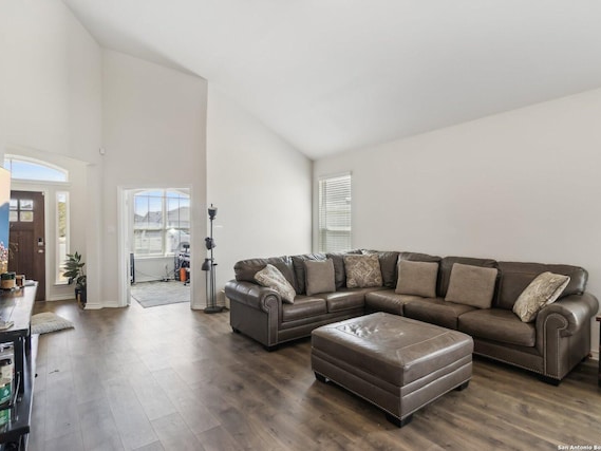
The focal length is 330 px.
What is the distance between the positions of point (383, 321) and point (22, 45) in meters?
5.09

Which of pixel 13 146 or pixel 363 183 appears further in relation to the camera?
pixel 363 183

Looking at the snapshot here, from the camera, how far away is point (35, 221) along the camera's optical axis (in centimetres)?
587

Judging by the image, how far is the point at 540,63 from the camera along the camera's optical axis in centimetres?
294

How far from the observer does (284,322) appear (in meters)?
3.61

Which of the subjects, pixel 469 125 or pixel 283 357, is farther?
pixel 469 125

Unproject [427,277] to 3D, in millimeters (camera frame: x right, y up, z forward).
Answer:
(1580, -642, 4022)

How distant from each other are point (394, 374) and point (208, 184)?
415 cm

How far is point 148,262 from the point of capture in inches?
318

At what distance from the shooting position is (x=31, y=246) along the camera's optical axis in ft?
19.2

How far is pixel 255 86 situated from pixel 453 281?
3.78 metres

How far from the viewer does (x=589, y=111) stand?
313 centimetres

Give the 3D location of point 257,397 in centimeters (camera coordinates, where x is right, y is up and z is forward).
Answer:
(-34, -135, 257)

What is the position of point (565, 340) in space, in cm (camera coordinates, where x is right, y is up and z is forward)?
(224, -97, 269)

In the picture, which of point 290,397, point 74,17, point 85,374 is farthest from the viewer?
point 74,17

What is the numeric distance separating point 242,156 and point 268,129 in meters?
0.74

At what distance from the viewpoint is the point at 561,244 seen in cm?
332

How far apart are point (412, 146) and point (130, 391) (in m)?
4.42

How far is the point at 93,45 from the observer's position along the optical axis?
204 inches

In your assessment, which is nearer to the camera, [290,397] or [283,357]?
[290,397]

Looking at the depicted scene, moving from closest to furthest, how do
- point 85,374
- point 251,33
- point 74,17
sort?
point 85,374, point 251,33, point 74,17

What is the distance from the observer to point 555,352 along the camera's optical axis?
2.65 m

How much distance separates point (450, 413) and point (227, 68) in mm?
4730
